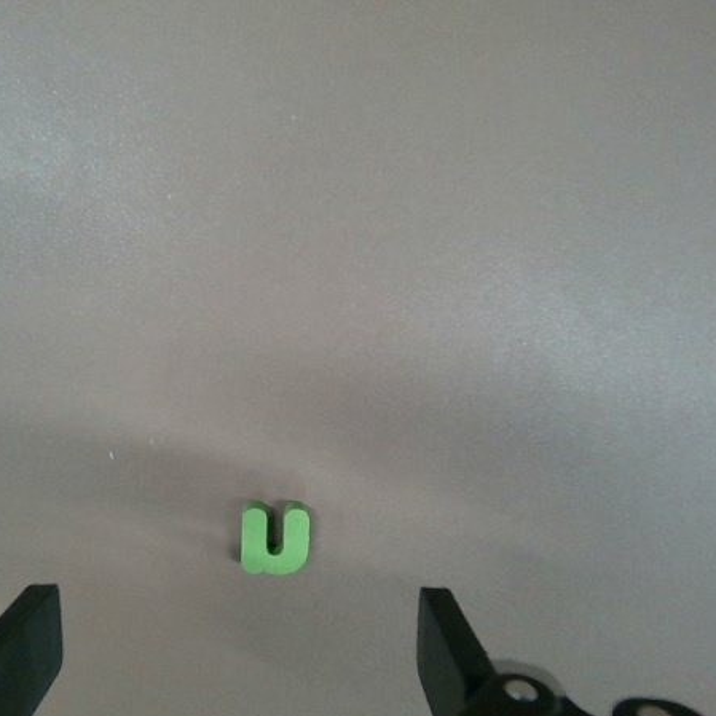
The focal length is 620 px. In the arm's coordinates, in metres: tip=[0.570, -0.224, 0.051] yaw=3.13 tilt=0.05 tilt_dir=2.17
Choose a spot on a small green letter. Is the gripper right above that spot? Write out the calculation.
Small green letter: at (260, 557)
Where the gripper would land: (243, 550)
Error right in the image ~ 0.006 m
Error up in the image ~ -0.003 m
Image right, in the arm's axes = (cos(yaw), sin(yaw)) = (cos(3.13), sin(3.13)) = (-1.000, 0.012)
Image up, in the arm's axes = (-sin(yaw), cos(yaw)) = (-0.012, -1.000)
Move = error right * image right + error up * image up = 0.006 * (-1.000, 0.012) + (-0.003) * (-0.012, -1.000) = (-0.006, 0.003) m
New position = tip + move = (0.570, -0.224) + (-0.006, 0.003) = (0.564, -0.221) m
Length of the move = sqrt((-0.006)**2 + 0.003**2) = 0.007 m
Lined up (within 0.02 m)? 0.007 < 0.02, so yes
